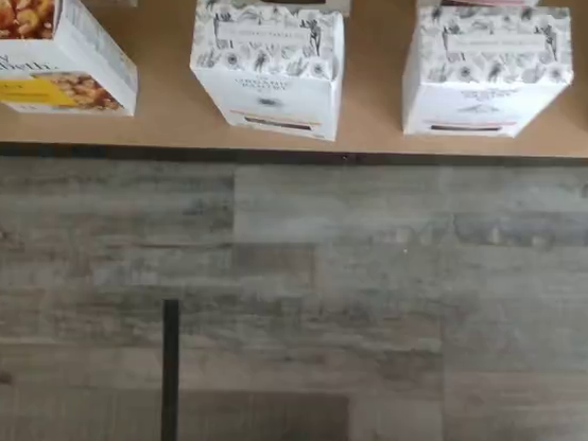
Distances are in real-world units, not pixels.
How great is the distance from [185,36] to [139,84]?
0.075m

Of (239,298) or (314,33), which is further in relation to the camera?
(239,298)

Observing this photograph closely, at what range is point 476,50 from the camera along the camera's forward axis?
517 mm

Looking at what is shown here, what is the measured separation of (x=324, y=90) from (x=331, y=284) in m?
0.279

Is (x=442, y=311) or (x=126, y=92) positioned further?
(x=442, y=311)

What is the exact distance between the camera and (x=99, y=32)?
61.5 centimetres

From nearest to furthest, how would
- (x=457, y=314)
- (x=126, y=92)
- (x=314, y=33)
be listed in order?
(x=314, y=33)
(x=126, y=92)
(x=457, y=314)

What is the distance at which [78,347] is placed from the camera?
770 millimetres

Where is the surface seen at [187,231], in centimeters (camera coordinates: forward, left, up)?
(77.7, 12.9, -1.3)

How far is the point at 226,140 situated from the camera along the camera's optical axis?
71.2 cm

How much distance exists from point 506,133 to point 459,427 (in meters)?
0.331

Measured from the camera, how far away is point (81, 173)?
2.616 ft

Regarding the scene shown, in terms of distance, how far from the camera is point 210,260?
769mm

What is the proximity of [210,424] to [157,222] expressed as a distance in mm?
246

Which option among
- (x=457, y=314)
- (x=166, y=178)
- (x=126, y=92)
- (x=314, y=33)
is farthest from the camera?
(x=166, y=178)

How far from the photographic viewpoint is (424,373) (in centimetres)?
72.8

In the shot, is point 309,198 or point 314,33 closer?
point 314,33

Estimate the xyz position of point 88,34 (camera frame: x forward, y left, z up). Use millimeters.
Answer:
(586, 184, 167)

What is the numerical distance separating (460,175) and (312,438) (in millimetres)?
352

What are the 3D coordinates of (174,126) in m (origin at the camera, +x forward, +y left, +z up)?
(0.719, 0.133, 0.104)

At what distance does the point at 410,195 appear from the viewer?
2.494 feet

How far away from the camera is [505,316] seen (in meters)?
0.729

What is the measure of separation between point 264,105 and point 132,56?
21.2 centimetres
